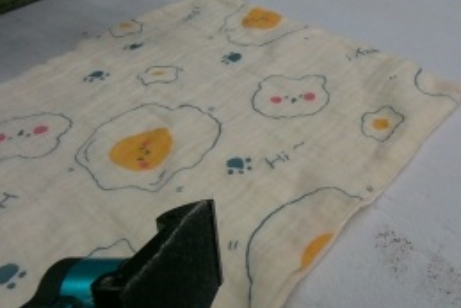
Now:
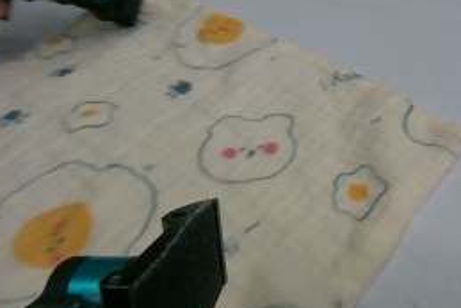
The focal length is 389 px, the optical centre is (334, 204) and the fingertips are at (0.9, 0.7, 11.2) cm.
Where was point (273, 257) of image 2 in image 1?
[317, 163]
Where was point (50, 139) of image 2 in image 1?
[130, 89]
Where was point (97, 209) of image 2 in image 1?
[174, 132]
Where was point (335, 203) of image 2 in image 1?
[363, 131]
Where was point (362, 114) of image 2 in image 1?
[381, 74]
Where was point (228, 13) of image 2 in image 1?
[267, 8]
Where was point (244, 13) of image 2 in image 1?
[282, 8]
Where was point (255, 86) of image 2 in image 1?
[293, 56]
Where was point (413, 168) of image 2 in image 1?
[423, 107]
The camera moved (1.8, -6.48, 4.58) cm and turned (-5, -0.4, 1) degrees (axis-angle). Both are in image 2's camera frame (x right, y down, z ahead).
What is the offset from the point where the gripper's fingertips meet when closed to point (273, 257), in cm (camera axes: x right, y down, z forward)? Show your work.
Match in image 1: (317, 163)
Lens distortion: small
Corrected for the turn = (317, 163) rotated by (5, 0.4, -1) degrees = (318, 129)
Shift in y = 129 - 257 = -128 px
Pixels from centre = 129 - 204 = -75 px
Depth = (focal length * move down - pixels from centre * move ahead) / shift = (389 * (-6.48) - (-75) * 4.58) / (-128) = (-2520.72 - (-343.5)) / (-128) = -2177.22 / (-128) = 17.0 cm
Right of the camera = (x - centre x) * depth / focal length = (273 - 334) * 17.0 / 389 = -2.7 cm
Down from the camera = (y - centre y) * depth / focal length = (257 - 204) * 17.0 / 389 = 2.3 cm
Offset = (right, down, depth) - fingertips = (-2.7, 2.3, 17.0) - (0.9, 0.7, 11.2) = (-3.6, 1.6, 5.8) cm
Would the fingertips close on that exact spot? no
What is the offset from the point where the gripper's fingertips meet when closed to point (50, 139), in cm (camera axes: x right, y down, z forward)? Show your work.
Match in image 1: (130, 89)
Lens distortion: small
Corrected for the turn = (130, 89) rotated by (5, 0.4, -1) degrees = (125, 55)
Shift in y = 55 - 139 = -84 px
Pixels from centre = 55 - 204 = -149 px
Depth = (focal length * move down - pixels from centre * move ahead) / shift = (389 * (-6.48) - (-149) * 4.58) / (-84) = (-2520.72 - (-682.42)) / (-84) = -1838.3 / (-84) = 21.9 cm
Right of the camera: about -16.2 cm
Down from the camera: about -3.7 cm
Offset = (right, down, depth) - fingertips = (-16.2, -3.7, 21.9) - (0.9, 0.7, 11.2) = (-17.1, -4.4, 10.7) cm
Would the fingertips close on that exact spot? no
